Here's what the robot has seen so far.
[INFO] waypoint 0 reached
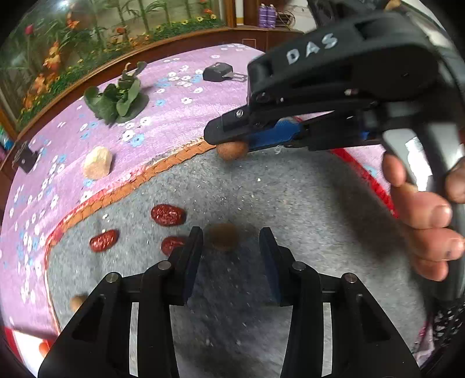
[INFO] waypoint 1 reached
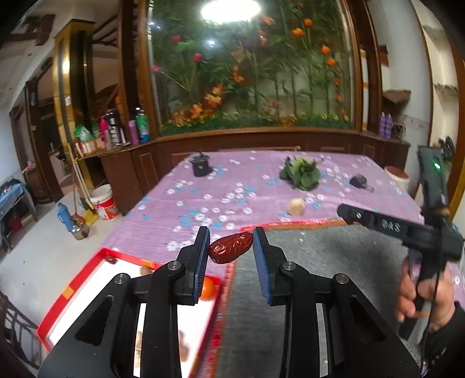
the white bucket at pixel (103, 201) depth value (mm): 1582
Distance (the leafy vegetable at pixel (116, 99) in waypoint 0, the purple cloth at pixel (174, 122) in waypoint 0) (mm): 145
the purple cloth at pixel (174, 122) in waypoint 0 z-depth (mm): 237
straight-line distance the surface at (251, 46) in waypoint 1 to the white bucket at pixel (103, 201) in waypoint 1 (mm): 2045
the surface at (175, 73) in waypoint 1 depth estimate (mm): 1233
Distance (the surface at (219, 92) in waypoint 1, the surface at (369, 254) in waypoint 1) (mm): 1415
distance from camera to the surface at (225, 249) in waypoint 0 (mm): 141
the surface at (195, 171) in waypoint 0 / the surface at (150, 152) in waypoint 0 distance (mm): 75
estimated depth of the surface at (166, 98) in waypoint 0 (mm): 284
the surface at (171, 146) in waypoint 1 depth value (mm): 1478
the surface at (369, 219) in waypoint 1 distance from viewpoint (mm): 151
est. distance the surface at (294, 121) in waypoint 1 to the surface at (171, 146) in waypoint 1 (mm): 1064
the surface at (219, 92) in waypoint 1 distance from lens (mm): 1278
